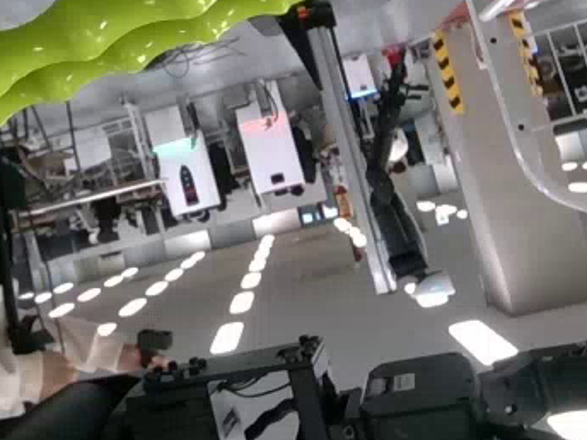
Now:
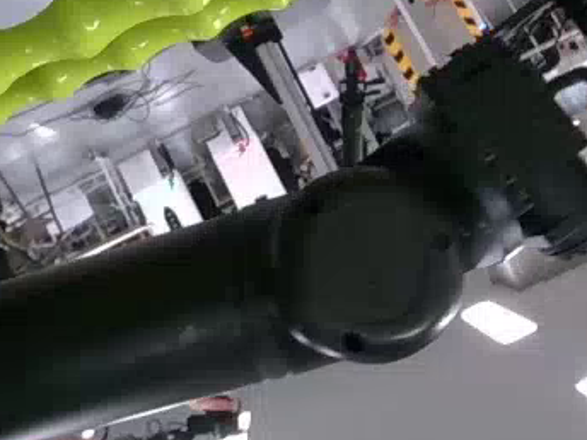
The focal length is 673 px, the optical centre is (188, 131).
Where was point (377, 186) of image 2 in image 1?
moved
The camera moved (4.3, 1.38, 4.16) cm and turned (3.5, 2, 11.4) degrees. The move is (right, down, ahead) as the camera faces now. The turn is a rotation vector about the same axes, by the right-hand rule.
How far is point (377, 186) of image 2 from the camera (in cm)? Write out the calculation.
Same point in image 1: it moved, so can't triangulate
Estimated depth: about 25.8 cm
